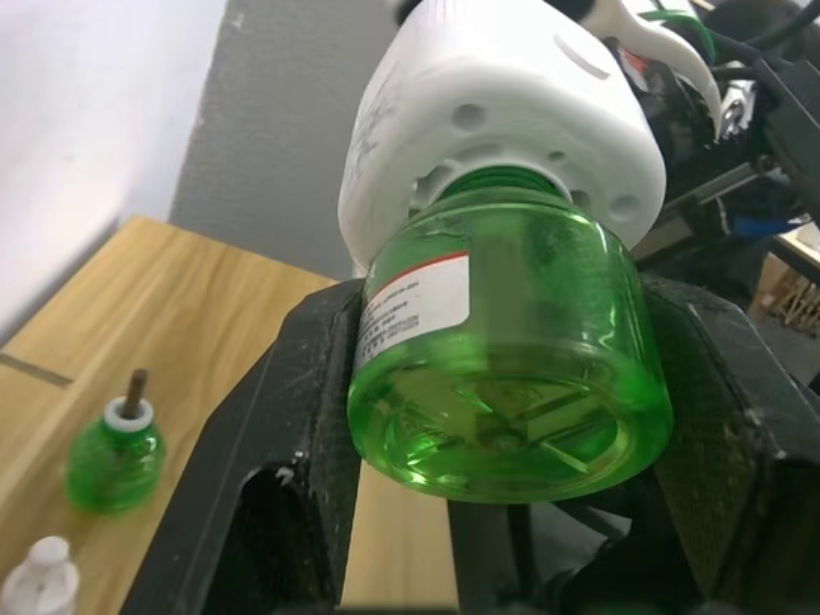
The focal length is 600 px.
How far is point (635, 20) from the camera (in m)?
0.139
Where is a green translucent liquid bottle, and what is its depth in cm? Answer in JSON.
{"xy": [510, 385], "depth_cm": 6.7}
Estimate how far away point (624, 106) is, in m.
0.102
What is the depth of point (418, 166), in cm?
9.7
